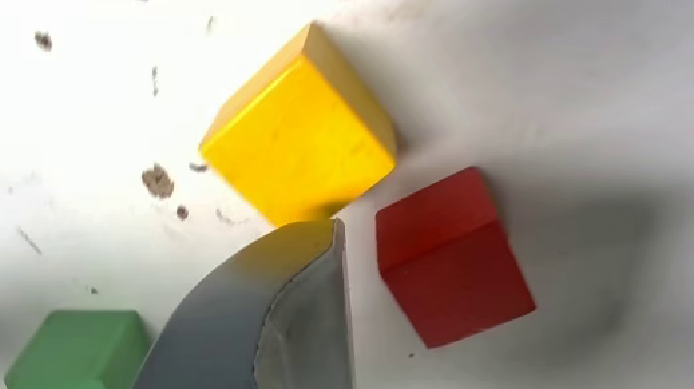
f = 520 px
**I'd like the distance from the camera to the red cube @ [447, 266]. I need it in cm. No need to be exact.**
~16 cm

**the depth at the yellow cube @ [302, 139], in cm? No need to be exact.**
~14 cm

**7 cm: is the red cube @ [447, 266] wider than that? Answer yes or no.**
no

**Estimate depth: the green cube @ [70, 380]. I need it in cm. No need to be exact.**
~20 cm

